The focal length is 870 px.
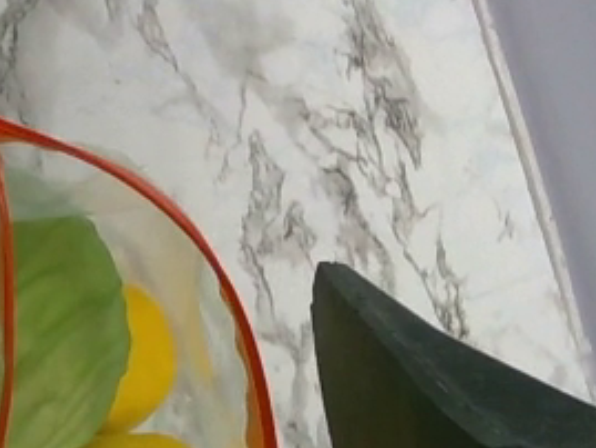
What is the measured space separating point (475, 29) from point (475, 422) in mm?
472

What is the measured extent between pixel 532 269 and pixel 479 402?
17.75 inches

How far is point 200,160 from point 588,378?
265 mm

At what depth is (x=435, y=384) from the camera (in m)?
0.10

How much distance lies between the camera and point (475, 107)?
0.52 metres

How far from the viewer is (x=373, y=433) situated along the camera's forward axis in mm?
112

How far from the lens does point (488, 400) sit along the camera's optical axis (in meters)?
0.09

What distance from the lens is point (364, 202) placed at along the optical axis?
0.48 metres

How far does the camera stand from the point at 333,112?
0.47 metres

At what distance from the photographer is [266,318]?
44.0 cm

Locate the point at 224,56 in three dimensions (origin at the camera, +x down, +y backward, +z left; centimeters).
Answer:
(-8.6, -44.6, 3.8)

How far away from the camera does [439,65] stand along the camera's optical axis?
0.51 meters

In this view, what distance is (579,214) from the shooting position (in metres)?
0.53

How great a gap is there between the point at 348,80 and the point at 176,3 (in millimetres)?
106

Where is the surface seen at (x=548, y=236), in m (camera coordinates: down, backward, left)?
(0.006, -0.538, -0.143)

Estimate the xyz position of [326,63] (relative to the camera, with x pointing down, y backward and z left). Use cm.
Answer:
(-8.7, -47.5, -1.5)

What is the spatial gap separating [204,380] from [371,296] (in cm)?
30.0
